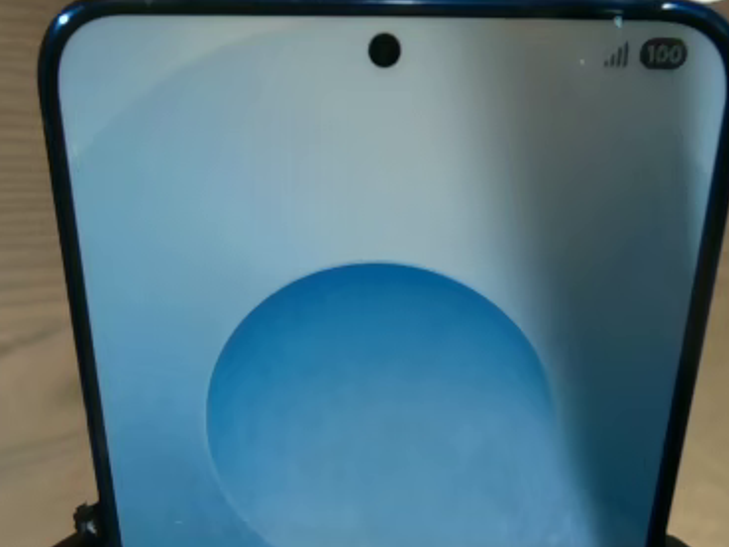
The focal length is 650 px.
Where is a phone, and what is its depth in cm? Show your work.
Pixel: (393, 189)
Opposite edges: (78, 344), (700, 344)
Apparent size = 700 − 78 = 622 px
Real size ≈ 7.0 cm
Distance from the camera = focal length × real size / apparent size = 650 × 7.0 / 622 = 7.3 cm
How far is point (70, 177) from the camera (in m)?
0.07
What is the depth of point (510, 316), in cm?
7.1
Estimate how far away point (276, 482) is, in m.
0.08
